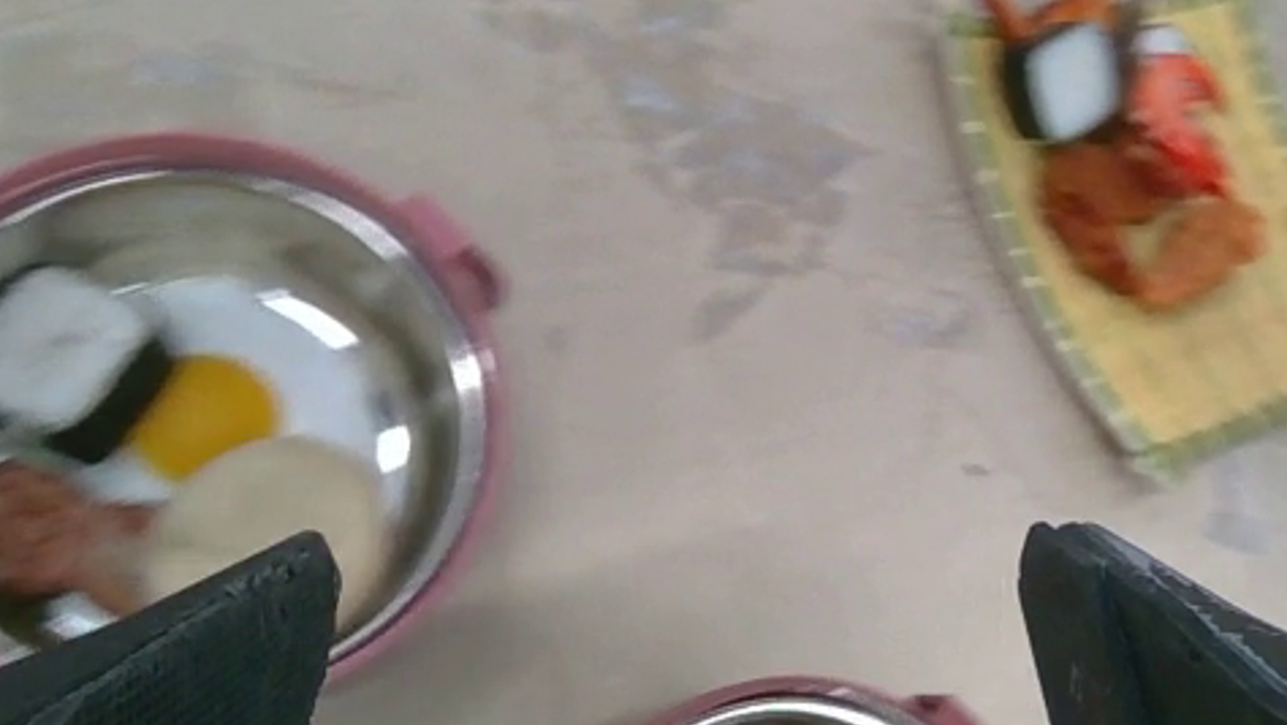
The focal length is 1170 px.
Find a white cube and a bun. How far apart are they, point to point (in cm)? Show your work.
White cube: pixel (44, 343), depth ≈ 29.2 cm
Bun: pixel (270, 503), depth ≈ 28.2 cm
Offset across the image ≈ 7.3 cm
Depth offset = 29.2 - 28.2 = 1.0 cm
Distance = √(offset across the image² + depth offset²) = √(7.3² + 1.0²) = 7.4 cm
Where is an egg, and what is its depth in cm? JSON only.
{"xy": [204, 411], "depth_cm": 32.1}
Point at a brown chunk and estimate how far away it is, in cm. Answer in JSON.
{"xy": [28, 530], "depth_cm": 28.8}
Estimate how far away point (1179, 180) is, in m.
0.516
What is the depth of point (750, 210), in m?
0.446
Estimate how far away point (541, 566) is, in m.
0.365
